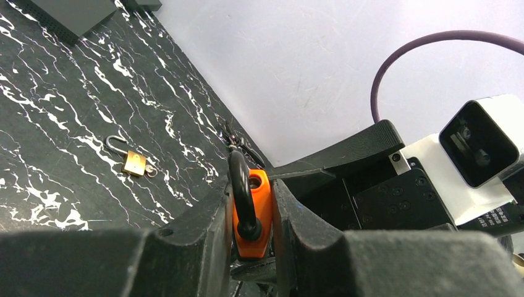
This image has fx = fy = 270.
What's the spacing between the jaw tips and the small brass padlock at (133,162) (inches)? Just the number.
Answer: 13.0
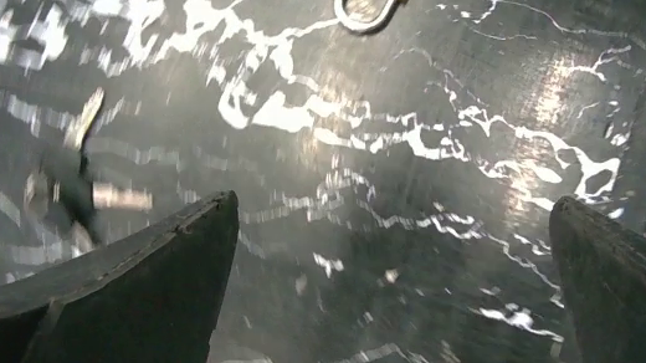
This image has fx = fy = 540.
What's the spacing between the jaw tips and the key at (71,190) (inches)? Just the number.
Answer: 9.0
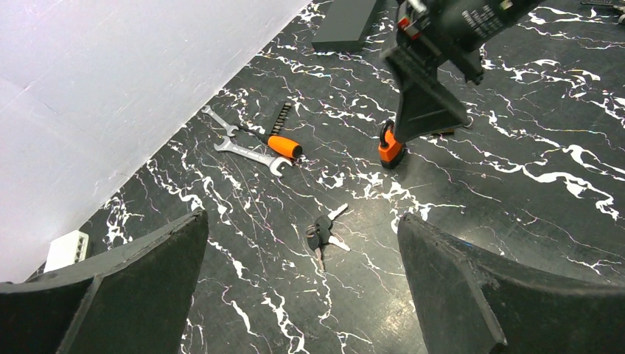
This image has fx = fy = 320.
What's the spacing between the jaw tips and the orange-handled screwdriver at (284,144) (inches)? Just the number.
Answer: 14.6
